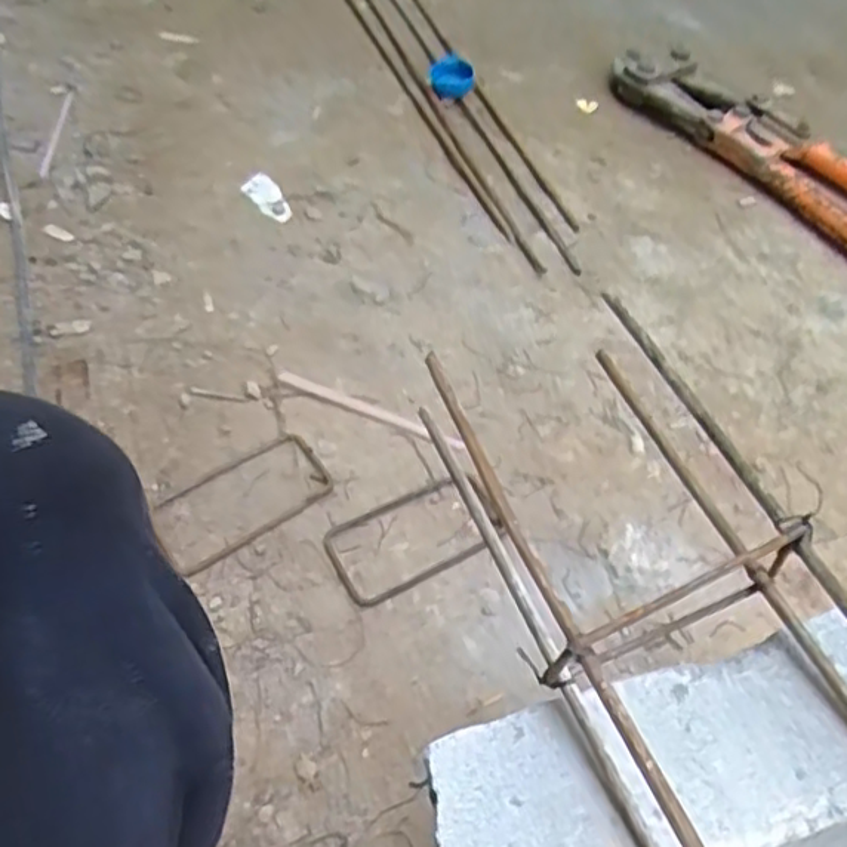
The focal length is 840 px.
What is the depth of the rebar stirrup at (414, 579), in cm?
68.7
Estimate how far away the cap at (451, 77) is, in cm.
105.4
